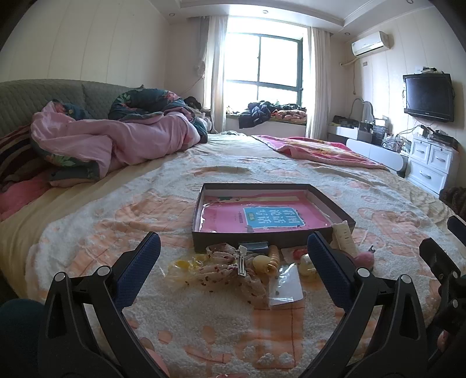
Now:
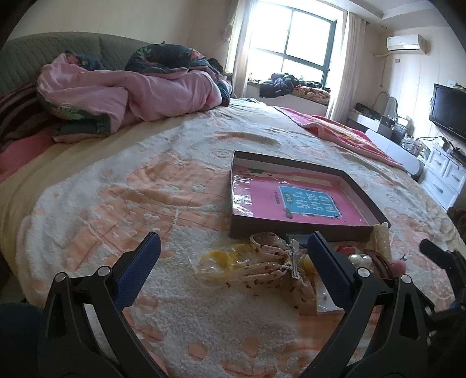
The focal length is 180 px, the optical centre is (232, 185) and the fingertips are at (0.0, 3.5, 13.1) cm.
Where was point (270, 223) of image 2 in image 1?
[226, 236]
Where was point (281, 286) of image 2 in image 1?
[230, 283]
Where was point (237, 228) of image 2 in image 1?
[198, 242]
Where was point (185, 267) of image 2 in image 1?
[157, 274]
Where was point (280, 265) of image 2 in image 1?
[227, 265]
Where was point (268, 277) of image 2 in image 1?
[217, 275]
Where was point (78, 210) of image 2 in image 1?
[77, 239]
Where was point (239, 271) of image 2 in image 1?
[195, 272]
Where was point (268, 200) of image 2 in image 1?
[232, 220]
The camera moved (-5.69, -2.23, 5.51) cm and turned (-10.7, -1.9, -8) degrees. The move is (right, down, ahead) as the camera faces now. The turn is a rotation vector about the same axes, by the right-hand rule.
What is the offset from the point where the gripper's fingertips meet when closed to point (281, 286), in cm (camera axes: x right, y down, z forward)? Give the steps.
Match in image 1: (230, 283)
Lens distortion: too large to triangulate
Estimated depth ≈ 15.3 cm
Right of the camera ≈ 4.9 cm
Down from the camera ≈ 10.0 cm
Offset = (right, down, depth) − fingertips = (4.9, 10.0, 15.3) − (0.0, 3.5, 13.1) = (4.9, 6.5, 2.2) cm
Would the fingertips close on that exact spot? no
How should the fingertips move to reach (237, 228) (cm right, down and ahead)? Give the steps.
Match in image 1: (198, 242)
Lens distortion: small
Without the rotation = (198, 242) rotated by (10.7, 1.9, 8) degrees = (200, 202)
Parallax in x = 200 − 237 = -37 px
Pixels from centre = 200 − 232 = -32 px
Depth = (focal length × move right − pixels from centre × move ahead) / parallax = (180 × (-5.69) − (-32) × 5.51) / (-37) = (-1024.2 − (-176.32)) / (-37) = -847.88 / (-37) = 22.9 cm
Right of the camera = (x − centre x) × depth / focal length = (237 − 232) × 22.9 / 180 = 0.6 cm
Down from the camera = (y − centre y) × depth / focal length = (228 − 185) × 22.9 / 180 = 5.5 cm
Offset = (right, down, depth) − fingertips = (0.6, 5.5, 22.9) − (0.0, 3.5, 13.1) = (0.6, 2.0, 9.8) cm
Would the fingertips close on that exact spot? no
